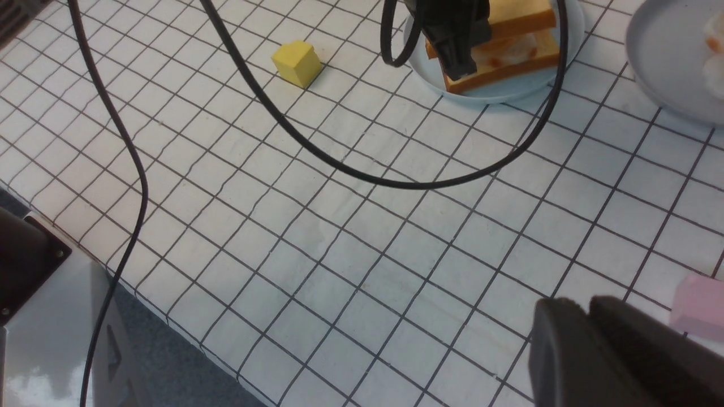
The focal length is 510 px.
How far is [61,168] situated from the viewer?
605 millimetres

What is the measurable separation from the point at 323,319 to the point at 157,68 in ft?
1.338

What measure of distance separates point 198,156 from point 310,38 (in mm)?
196

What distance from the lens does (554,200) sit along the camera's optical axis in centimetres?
46.5

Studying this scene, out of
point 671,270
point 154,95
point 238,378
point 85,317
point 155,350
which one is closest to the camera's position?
point 671,270

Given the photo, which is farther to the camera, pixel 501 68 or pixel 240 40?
pixel 240 40

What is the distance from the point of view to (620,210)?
1.473 ft

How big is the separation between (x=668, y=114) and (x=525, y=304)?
231mm

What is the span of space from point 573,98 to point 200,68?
434 mm

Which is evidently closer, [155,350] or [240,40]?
[240,40]

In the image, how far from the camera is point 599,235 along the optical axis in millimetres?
443

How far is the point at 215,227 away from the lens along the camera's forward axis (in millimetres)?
523

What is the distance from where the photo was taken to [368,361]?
1.419 ft

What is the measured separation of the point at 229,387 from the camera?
120.3 cm

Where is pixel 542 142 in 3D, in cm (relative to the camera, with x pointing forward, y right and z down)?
(49.4, 16.2, -6.8)

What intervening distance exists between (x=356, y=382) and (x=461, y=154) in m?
0.236

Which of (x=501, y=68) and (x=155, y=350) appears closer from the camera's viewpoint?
(x=501, y=68)

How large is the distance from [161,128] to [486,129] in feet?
1.220

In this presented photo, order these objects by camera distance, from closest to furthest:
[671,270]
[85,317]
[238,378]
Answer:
1. [671,270]
2. [238,378]
3. [85,317]

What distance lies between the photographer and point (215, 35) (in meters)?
0.657

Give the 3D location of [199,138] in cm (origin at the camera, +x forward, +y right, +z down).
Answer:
(58.3, -19.6, -8.4)

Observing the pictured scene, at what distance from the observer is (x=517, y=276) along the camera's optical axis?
44.0 cm

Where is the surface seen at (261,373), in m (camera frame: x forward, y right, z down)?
(0.445, -0.096, 0.139)
